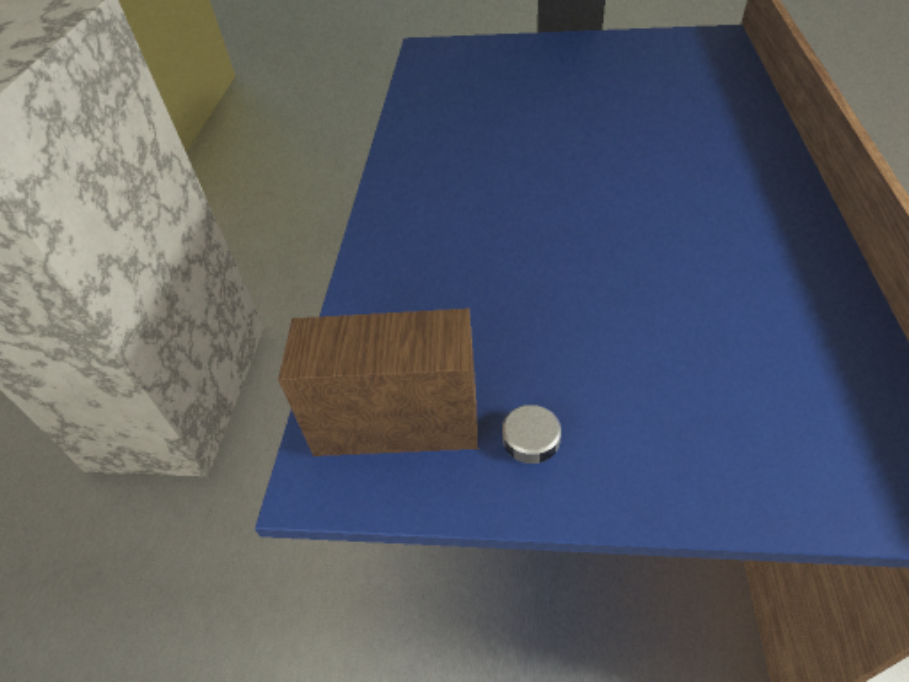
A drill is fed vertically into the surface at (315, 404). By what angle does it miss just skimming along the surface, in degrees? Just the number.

0

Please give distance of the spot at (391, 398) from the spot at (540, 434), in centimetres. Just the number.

22.5

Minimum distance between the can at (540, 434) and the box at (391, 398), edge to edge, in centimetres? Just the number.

3.7

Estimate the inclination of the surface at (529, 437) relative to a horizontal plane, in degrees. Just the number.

0

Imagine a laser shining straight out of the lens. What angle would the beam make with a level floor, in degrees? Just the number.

48

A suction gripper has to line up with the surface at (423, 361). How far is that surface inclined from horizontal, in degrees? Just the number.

0

